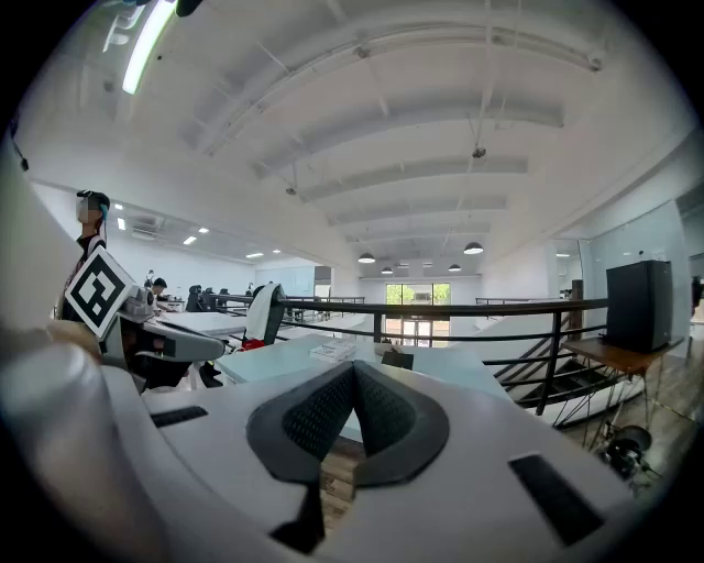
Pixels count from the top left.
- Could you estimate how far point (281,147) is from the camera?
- about 249.2 centimeters
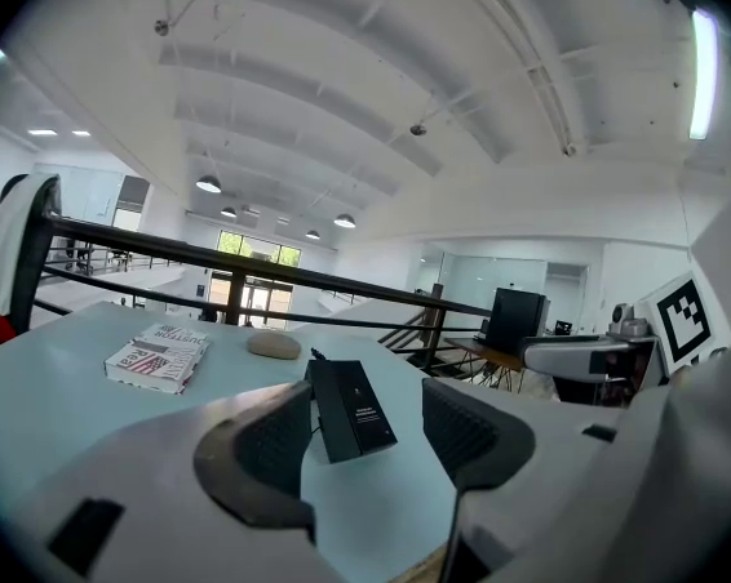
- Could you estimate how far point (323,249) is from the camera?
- about 698.7 centimeters
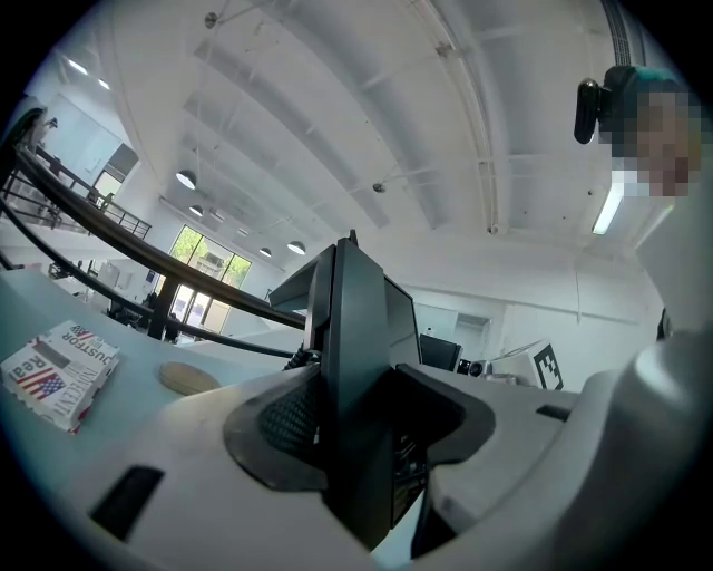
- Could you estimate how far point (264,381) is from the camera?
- about 6.4 centimeters
